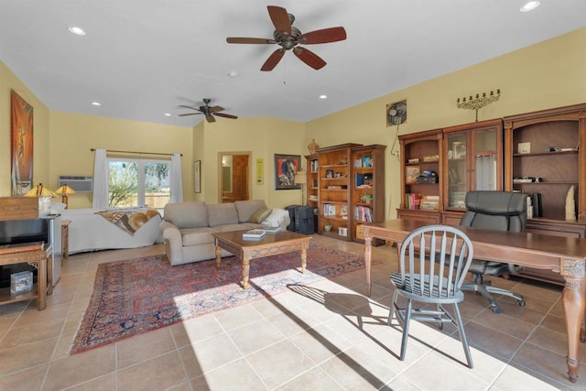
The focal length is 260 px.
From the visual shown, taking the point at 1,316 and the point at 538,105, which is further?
the point at 538,105

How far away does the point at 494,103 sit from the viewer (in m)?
3.62

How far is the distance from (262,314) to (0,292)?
251 centimetres

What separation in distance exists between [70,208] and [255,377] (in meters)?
6.76

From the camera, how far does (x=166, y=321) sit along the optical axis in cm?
220

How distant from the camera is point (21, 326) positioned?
213 cm

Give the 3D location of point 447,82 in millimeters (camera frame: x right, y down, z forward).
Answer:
(2402, -1753, 4082)

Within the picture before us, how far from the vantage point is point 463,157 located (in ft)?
12.1

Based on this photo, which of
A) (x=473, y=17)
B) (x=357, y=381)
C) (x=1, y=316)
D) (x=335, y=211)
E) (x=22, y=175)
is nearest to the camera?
(x=357, y=381)

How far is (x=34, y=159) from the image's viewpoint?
4777 millimetres

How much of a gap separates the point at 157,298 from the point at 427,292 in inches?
96.3

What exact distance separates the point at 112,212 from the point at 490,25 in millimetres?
6002

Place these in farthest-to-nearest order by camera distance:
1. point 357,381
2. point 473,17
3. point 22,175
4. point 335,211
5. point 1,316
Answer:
point 335,211, point 22,175, point 473,17, point 1,316, point 357,381

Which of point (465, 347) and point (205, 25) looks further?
point (205, 25)

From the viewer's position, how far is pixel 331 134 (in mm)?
6234

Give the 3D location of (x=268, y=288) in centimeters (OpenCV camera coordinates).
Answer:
(-27, 102, 287)

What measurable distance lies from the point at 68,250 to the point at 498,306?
18.8 ft

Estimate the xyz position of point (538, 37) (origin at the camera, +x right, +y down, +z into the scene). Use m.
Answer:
(2.90, -1.87, 3.09)

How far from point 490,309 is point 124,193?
24.8 feet

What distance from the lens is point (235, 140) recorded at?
6.46 m

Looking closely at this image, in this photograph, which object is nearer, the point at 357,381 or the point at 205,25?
the point at 357,381

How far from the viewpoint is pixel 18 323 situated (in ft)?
7.15

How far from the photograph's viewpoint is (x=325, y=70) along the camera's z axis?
3.93 meters
